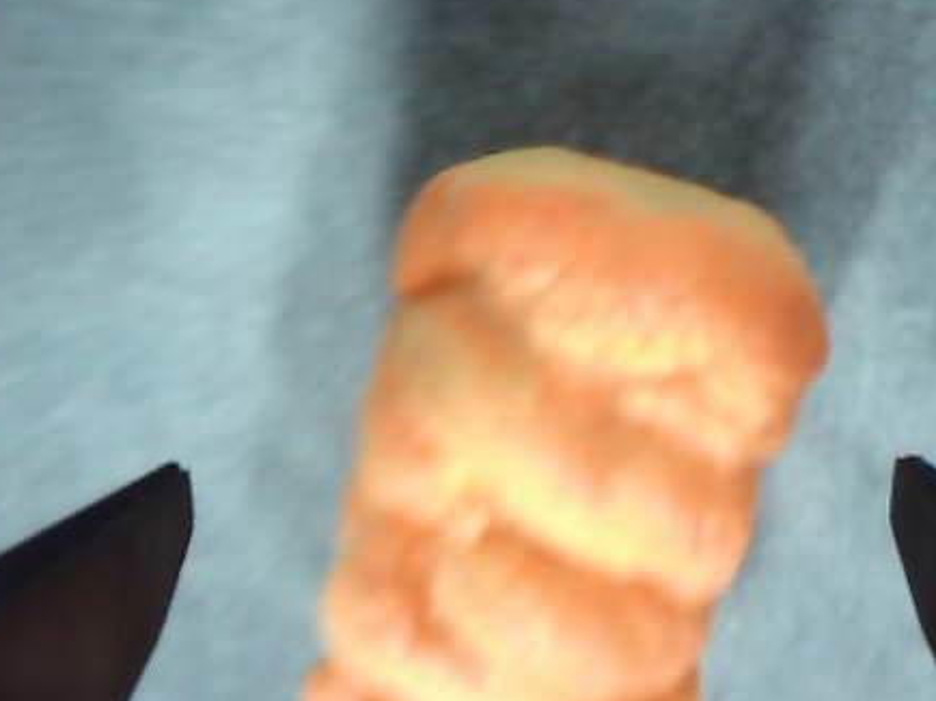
Specify the displacement of the fingertips to the golden-orange bread seen at (641,277), resolved along the gripper's left-right, up-down and forward-back axes. [mm] Number only. Count right and down and forward as positive. [10, -32, -6]
